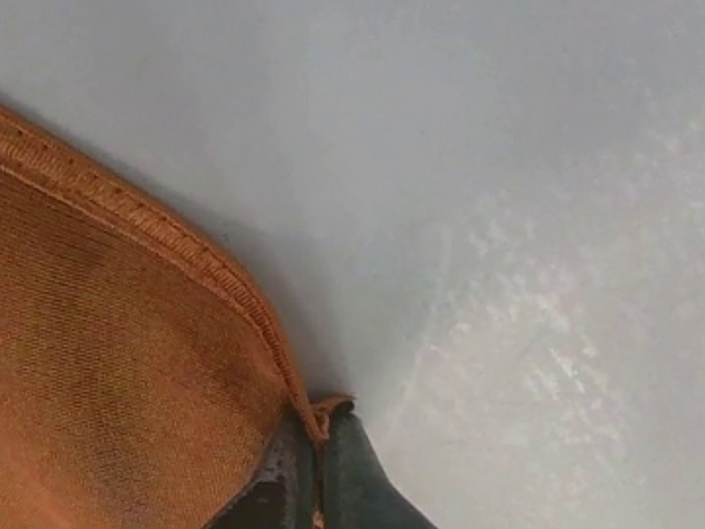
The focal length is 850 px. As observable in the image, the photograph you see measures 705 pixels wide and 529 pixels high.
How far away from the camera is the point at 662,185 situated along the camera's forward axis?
4.70 inches

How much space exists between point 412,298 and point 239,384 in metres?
0.036

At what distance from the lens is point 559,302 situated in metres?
0.132

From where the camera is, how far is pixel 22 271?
0.131m

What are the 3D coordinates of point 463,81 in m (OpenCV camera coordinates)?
(0.014, -0.023, 0.111)

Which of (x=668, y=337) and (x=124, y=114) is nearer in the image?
(x=124, y=114)

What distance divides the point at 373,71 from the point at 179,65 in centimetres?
2.5

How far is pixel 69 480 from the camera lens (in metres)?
0.163

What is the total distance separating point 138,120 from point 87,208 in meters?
0.018

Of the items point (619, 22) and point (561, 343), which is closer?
point (619, 22)

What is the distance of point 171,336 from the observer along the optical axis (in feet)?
0.461

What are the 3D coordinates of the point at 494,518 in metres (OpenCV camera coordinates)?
(0.028, 0.051, 0.165)

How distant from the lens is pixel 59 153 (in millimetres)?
118

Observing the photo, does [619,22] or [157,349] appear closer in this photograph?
[619,22]

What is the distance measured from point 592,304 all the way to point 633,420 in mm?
29

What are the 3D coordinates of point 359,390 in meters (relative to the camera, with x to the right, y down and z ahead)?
(0.001, 0.022, 0.145)

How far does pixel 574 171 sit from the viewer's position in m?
0.118

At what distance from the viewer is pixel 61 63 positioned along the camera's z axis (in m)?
0.110

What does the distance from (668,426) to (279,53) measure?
0.094 metres

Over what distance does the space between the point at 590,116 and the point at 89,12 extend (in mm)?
65

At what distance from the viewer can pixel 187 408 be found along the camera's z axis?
151mm
